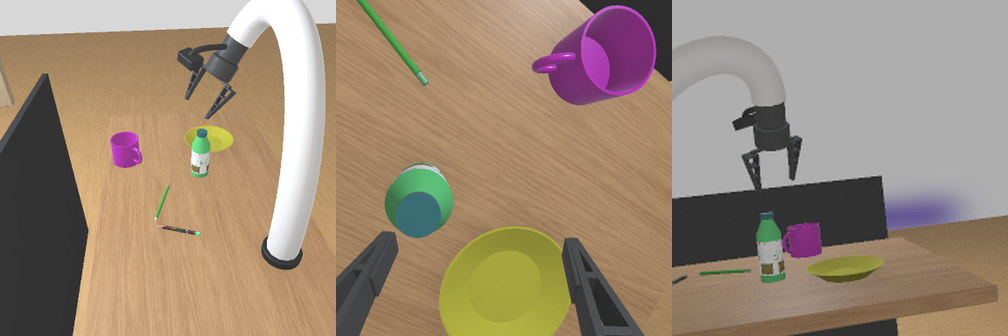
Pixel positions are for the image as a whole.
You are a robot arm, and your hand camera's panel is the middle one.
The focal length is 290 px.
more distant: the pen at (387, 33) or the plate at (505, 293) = the plate
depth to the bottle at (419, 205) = 19.6 cm
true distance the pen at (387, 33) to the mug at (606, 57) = 26.8 cm
